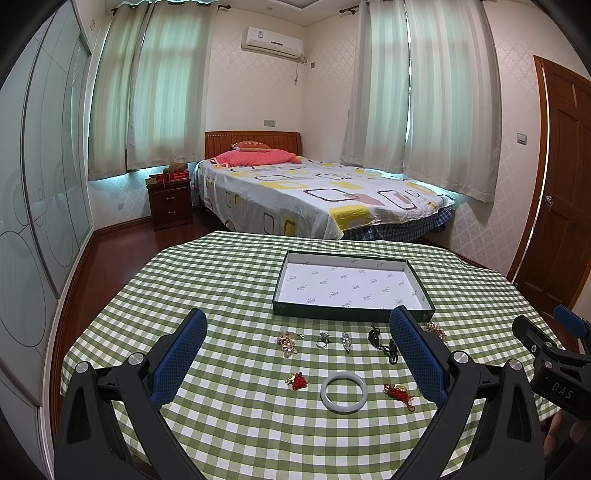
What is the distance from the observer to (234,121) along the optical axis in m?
2.369

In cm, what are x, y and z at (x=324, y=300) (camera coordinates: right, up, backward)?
(5.4, -11.2, -46.9)

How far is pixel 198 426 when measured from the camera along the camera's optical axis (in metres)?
0.204

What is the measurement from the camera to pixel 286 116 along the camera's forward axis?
275.0 centimetres

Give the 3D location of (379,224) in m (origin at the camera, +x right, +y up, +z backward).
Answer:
(0.372, 0.103, -0.994)

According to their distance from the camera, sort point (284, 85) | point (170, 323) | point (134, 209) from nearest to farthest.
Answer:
point (170, 323) → point (134, 209) → point (284, 85)

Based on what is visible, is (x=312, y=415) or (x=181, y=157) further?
(x=181, y=157)

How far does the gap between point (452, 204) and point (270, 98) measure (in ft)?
8.172

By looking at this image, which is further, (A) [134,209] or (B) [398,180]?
(A) [134,209]

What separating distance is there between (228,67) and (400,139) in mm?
2146

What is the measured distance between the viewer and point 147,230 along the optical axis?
77.09 inches

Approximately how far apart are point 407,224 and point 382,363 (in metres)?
1.016

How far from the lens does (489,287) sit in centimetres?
50.8

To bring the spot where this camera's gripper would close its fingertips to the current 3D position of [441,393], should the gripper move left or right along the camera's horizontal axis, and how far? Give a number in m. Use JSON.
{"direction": "right", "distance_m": 0.051}

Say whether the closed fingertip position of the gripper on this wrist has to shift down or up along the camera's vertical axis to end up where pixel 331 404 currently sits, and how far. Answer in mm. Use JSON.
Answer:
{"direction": "down", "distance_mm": 179}

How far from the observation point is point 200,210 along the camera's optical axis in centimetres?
242.7

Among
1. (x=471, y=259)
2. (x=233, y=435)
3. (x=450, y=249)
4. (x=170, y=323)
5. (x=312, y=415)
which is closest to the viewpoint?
(x=233, y=435)

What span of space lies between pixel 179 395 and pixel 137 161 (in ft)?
7.766

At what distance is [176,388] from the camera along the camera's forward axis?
71 mm

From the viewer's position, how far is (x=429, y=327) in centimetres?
38.2

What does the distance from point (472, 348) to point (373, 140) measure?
6.932ft

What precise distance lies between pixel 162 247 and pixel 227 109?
1.770m

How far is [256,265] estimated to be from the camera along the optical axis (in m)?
0.581

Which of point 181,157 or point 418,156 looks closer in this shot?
point 418,156

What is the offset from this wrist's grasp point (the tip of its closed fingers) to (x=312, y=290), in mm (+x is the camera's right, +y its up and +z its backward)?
(31, -61, -365)

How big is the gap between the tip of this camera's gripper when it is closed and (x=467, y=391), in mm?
101

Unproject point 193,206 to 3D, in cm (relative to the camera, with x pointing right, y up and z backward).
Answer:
(-121.7, 47.2, -238.6)
